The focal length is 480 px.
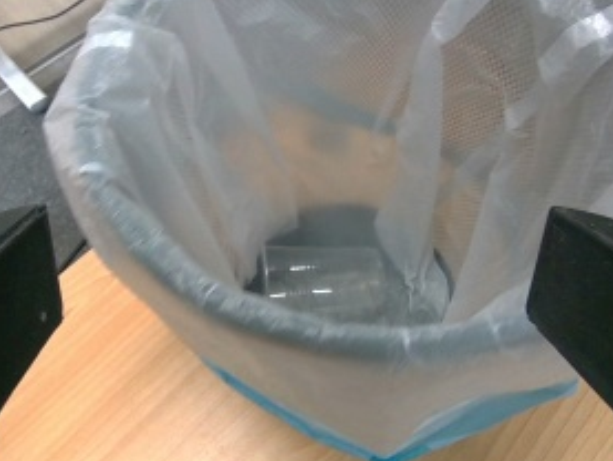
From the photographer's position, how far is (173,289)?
143 millimetres

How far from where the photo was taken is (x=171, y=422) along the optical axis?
376mm

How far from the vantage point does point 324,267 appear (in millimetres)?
410

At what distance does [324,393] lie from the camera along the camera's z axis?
16.4cm

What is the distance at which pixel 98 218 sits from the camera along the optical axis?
157mm

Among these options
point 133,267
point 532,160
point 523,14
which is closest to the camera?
point 133,267

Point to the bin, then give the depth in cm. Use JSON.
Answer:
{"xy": [370, 337], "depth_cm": 13.2}

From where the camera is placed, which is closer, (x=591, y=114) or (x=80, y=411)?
(x=591, y=114)

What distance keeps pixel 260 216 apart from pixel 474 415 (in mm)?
207

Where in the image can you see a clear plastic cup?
(324, 278)

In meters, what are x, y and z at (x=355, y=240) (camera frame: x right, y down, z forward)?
(0.042, 0.009, 0.428)

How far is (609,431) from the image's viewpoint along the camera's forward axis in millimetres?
368

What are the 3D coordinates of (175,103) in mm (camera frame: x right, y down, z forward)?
(-67, -65, 241)

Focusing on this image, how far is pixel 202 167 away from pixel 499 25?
178mm

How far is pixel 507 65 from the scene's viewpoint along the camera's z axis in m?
0.27

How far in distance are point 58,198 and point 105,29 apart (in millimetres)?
1224

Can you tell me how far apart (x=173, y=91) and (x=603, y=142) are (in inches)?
7.66

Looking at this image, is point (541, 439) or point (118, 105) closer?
point (118, 105)

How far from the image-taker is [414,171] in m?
0.35

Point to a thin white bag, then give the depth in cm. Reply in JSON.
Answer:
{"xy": [237, 105], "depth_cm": 29.5}
